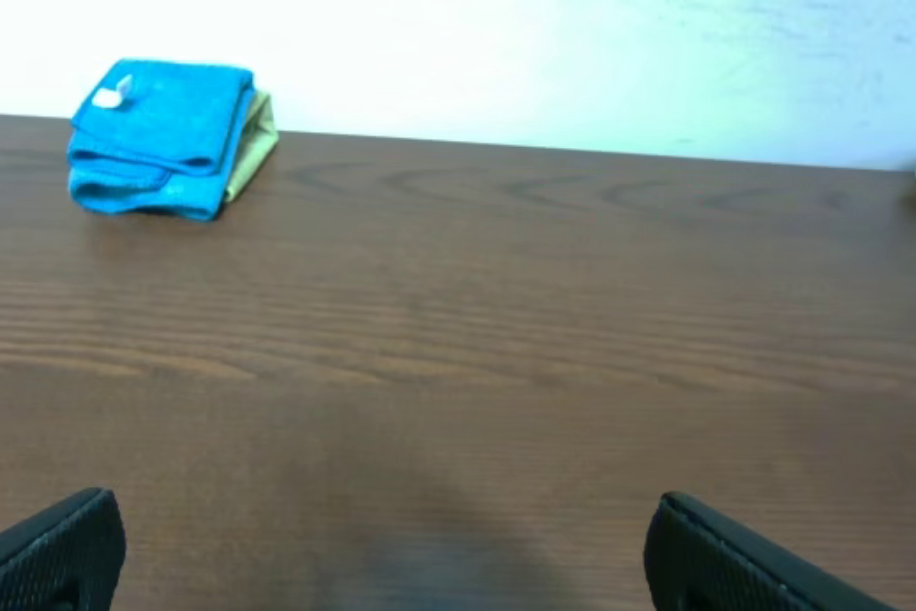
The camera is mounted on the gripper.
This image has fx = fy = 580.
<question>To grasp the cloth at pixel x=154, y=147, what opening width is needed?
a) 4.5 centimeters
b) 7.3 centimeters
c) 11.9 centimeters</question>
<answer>c</answer>
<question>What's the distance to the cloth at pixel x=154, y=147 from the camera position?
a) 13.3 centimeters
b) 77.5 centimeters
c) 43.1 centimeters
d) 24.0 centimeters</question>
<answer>c</answer>
